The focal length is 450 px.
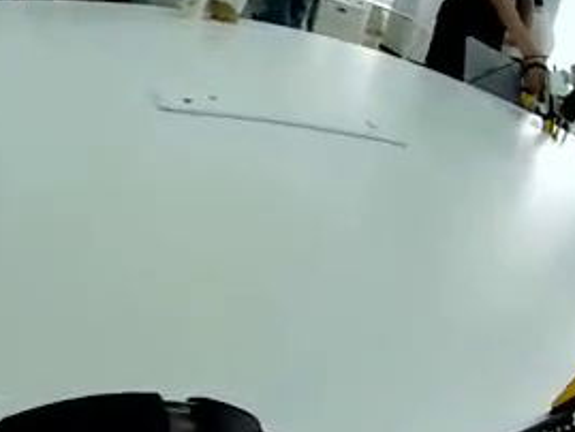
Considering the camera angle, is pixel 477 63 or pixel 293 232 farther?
pixel 477 63

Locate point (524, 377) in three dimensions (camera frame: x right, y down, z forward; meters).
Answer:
(0.169, 0.099, 0.264)

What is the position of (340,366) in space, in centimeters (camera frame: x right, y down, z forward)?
(3.0, 7.4, 22.0)

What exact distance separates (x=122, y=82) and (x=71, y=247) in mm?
282

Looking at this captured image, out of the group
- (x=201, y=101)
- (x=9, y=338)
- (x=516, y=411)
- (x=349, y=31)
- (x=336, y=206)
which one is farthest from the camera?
(x=349, y=31)

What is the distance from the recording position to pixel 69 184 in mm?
269

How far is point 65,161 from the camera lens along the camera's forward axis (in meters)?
0.291

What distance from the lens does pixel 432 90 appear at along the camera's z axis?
94.0cm

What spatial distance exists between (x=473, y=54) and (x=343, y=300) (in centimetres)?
134.2

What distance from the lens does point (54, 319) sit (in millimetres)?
182

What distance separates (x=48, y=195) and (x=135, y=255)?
0.077m

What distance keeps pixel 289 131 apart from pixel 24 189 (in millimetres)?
272

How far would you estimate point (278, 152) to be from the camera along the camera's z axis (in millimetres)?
401

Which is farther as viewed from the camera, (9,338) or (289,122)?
(289,122)

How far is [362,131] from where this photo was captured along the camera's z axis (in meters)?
0.525

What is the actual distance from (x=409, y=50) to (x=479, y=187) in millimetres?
5557

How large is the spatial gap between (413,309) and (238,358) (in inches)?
5.10

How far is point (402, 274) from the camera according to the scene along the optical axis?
307mm

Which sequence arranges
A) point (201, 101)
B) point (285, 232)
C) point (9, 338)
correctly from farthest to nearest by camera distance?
point (201, 101)
point (285, 232)
point (9, 338)

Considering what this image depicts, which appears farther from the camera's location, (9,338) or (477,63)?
(477,63)

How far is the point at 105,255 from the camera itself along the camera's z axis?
0.228 meters

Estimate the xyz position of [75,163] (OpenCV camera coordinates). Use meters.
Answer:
(-0.147, -0.039, 0.293)

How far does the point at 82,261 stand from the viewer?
0.218 m
